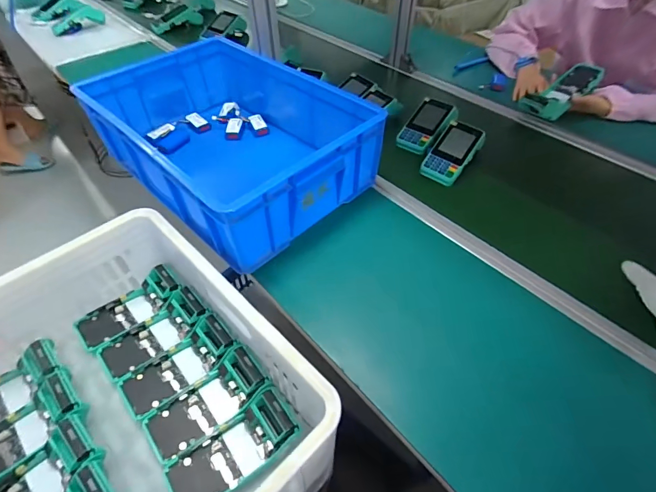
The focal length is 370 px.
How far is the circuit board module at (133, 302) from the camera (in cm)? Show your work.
Opposite edges: (83, 340), (174, 278)
Actual size ≈ 18.7 cm
Size in the image = √((174 - 83)² + (340 - 278)²) = 110 px
Depth = focal length · actual size / size in the image = 370 · 18.7 / 110 = 62.9 cm
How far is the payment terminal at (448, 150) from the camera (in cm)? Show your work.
Opposite edges: (472, 126), (431, 179)
Actual size ≈ 13.8 cm
Size in the image = √((472 - 431)² + (179 - 126)²) = 67 px
Depth = focal length · actual size / size in the image = 370 · 13.8 / 67 = 76.2 cm
